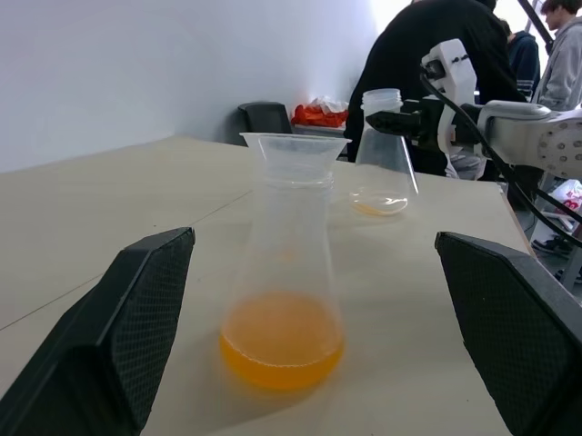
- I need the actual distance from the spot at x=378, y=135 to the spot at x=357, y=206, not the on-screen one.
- approximately 11.2 centimetres
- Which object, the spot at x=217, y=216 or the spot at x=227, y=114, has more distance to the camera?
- the spot at x=227, y=114
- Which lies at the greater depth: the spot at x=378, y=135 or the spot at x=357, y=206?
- the spot at x=357, y=206
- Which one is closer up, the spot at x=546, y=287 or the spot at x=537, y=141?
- the spot at x=546, y=287
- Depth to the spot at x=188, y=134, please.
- approximately 89.4 centimetres
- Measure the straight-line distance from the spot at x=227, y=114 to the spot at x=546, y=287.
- approximately 99.1 centimetres
